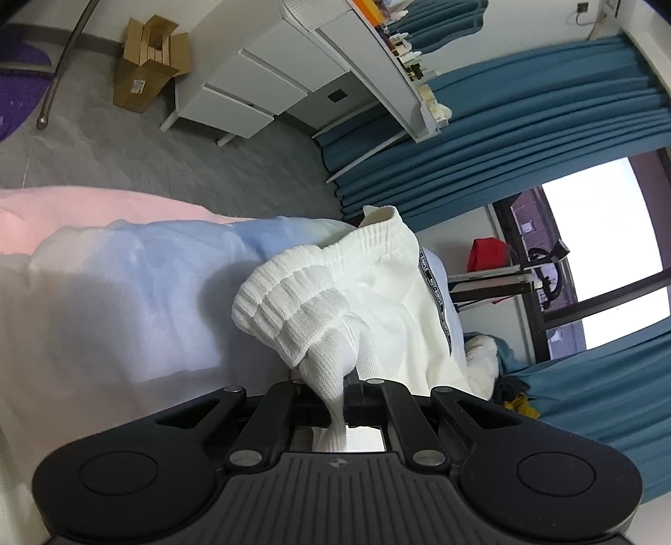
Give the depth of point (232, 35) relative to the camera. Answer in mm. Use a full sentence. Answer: The estimated depth of point (232, 35) from the camera is 723 millimeters.
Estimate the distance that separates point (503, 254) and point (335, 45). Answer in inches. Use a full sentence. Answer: Between point (503, 254) and point (335, 45), the distance is 51.3 inches.
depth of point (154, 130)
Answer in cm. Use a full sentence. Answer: The estimated depth of point (154, 130) from the camera is 92.8 centimeters.
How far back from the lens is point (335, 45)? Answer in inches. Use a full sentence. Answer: Point (335, 45) has a depth from the camera of 32.0 inches.
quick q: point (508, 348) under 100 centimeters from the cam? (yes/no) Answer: no
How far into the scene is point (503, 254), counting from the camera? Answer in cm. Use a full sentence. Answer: Point (503, 254) appears at a camera distance of 151.9 centimeters.
